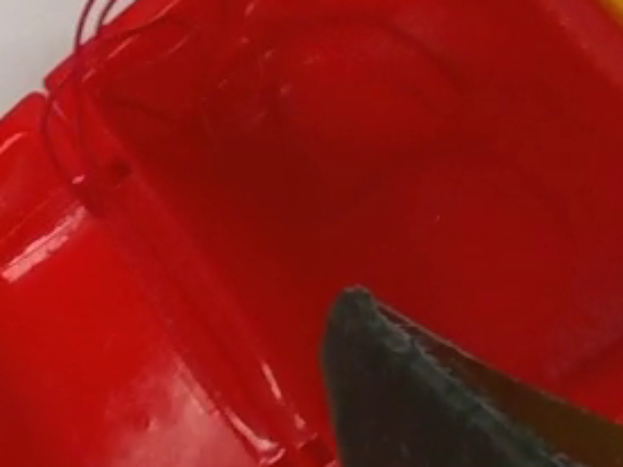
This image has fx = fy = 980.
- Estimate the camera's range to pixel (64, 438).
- 342 mm
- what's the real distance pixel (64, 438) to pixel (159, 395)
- 40 mm
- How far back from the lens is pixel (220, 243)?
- 274 mm
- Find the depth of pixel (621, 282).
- 309 mm
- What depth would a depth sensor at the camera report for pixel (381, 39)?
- 321 mm
